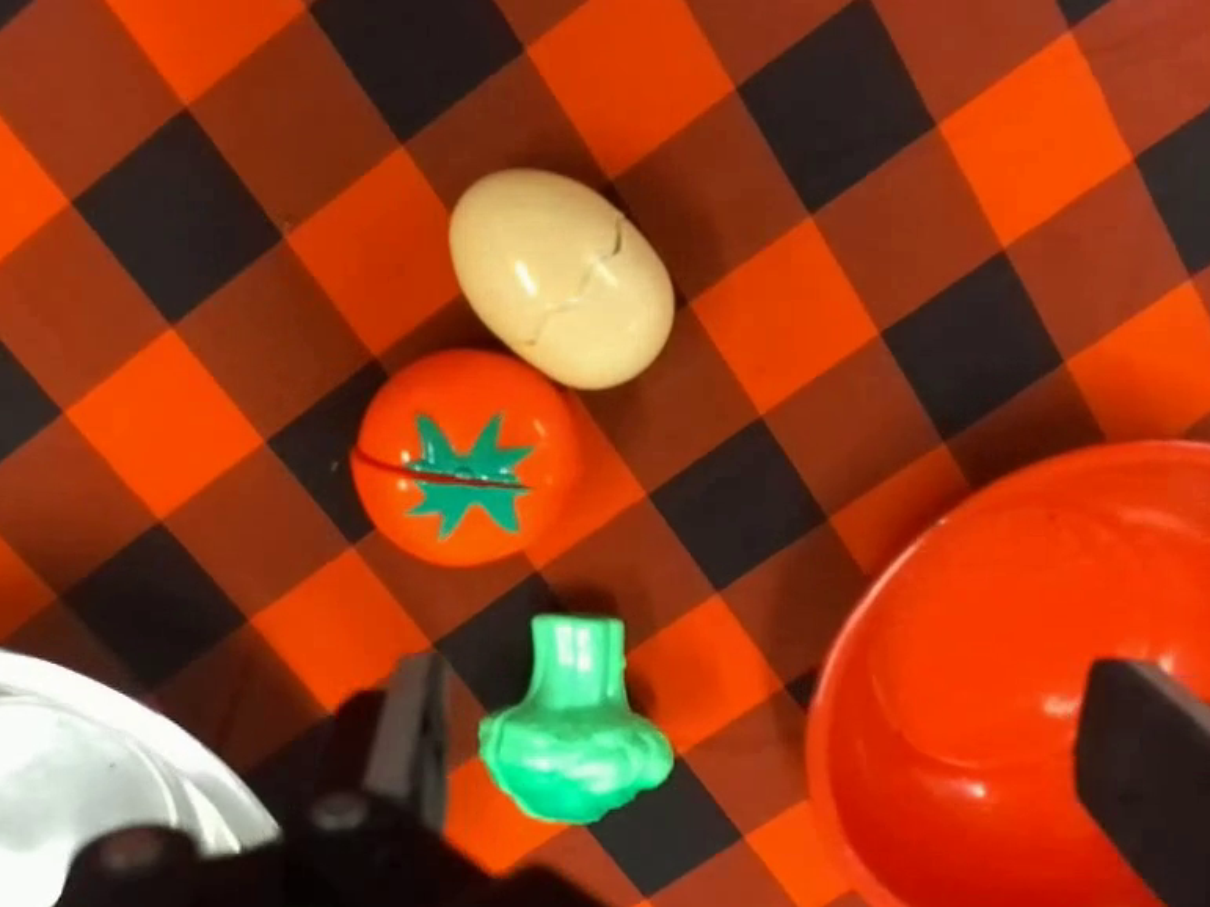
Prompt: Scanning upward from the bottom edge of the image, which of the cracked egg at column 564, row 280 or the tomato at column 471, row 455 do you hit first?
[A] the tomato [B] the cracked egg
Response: [A] the tomato

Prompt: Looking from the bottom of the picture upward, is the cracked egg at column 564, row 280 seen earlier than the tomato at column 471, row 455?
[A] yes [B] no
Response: [B] no

